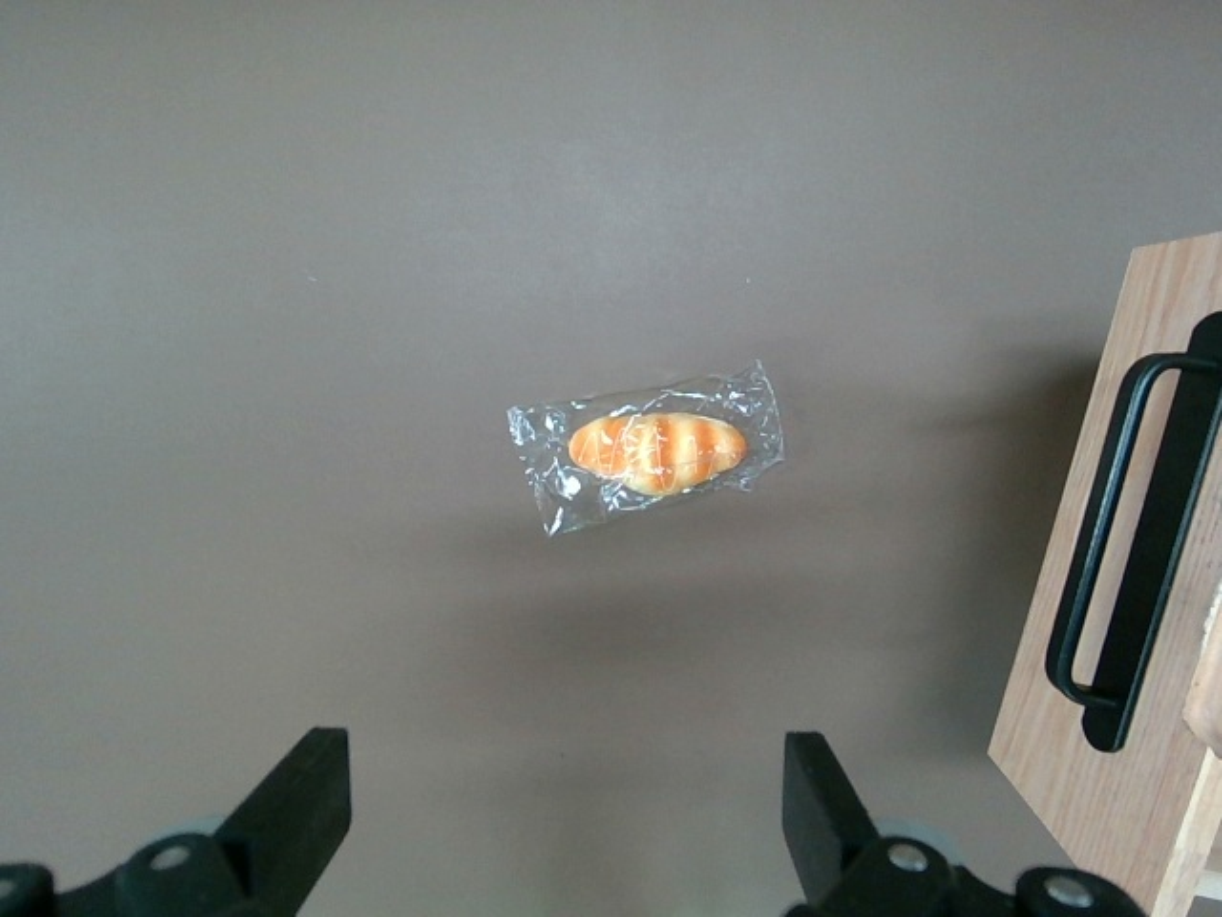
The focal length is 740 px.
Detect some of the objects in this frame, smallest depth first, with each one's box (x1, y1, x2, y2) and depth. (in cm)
1. wooden cabinet: [989, 233, 1222, 917]; 32.9 cm
2. plastic wrapped bread: [508, 363, 783, 535]; 56.8 cm

